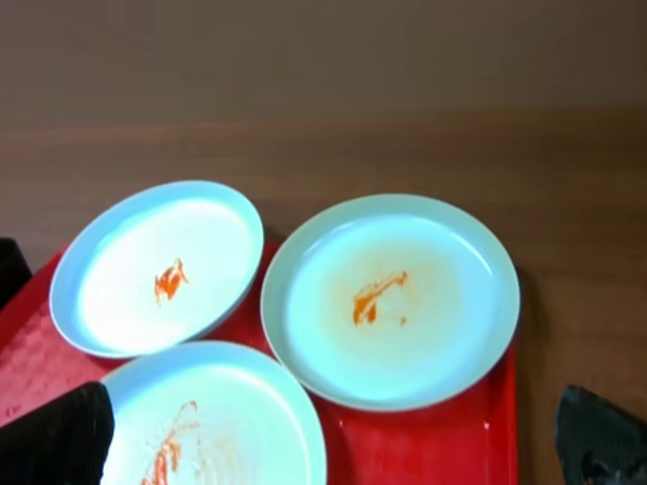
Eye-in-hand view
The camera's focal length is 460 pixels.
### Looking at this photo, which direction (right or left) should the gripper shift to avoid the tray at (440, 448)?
left

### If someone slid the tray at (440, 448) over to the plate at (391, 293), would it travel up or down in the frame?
up

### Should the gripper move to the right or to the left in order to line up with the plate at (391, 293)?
right

